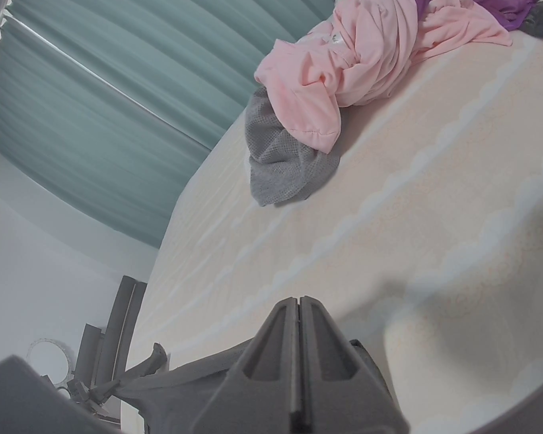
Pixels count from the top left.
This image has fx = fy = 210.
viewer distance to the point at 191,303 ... 14.9 inches
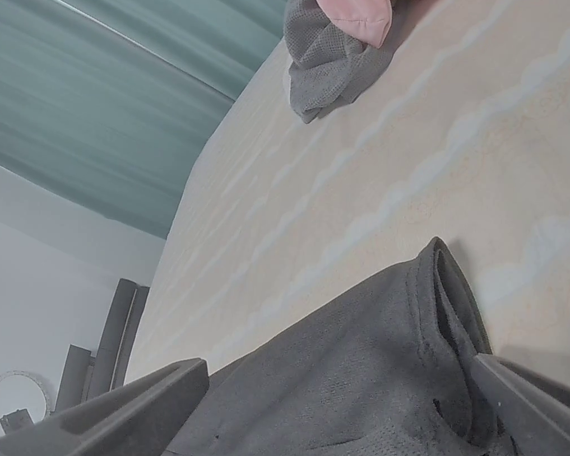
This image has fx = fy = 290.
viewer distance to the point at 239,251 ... 14.3 inches
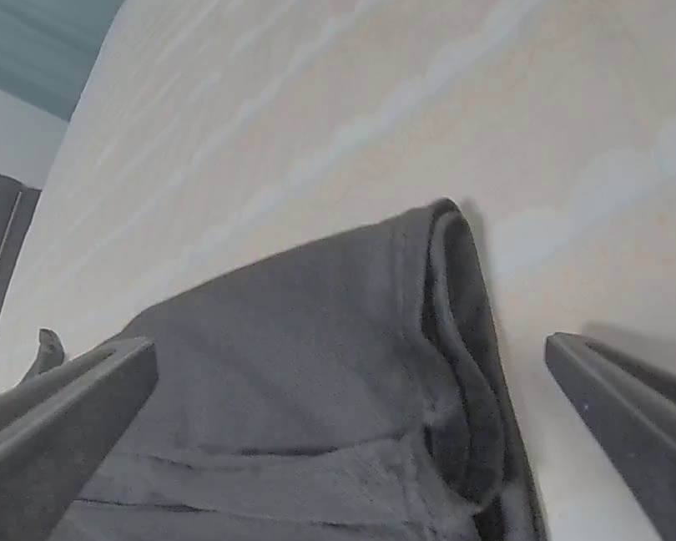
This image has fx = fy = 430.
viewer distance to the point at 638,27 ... 3.9 inches
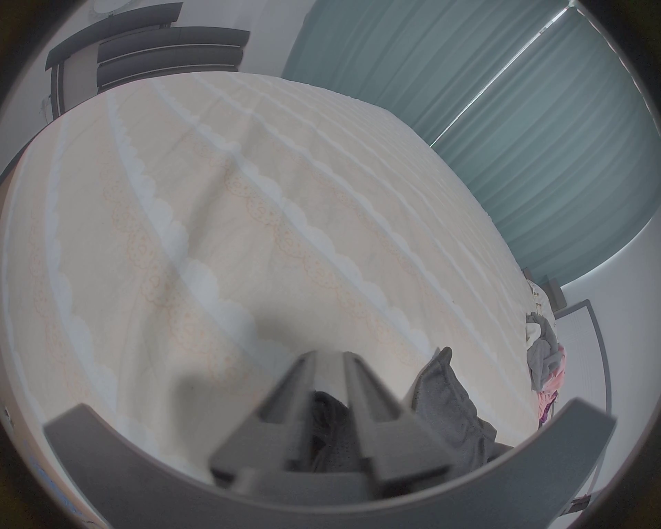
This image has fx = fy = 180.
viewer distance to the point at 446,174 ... 23.4 inches
